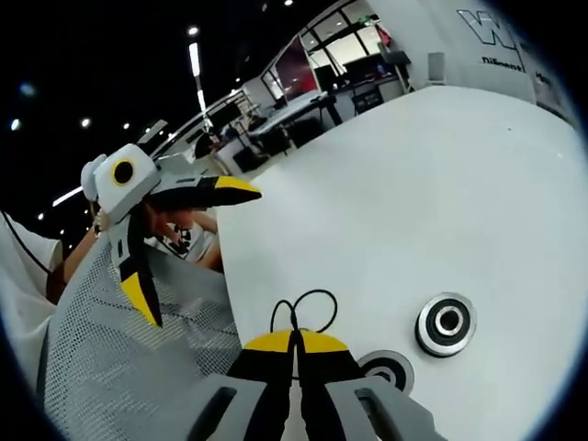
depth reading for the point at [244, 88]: 3906 mm
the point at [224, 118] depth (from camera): 2759 mm
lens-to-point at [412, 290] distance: 128 mm
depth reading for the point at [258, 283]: 218 mm
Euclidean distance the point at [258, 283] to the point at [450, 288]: 195 mm
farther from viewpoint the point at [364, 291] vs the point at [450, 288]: The point at [364, 291]
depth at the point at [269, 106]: 4271 mm
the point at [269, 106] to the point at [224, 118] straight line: 2115 mm
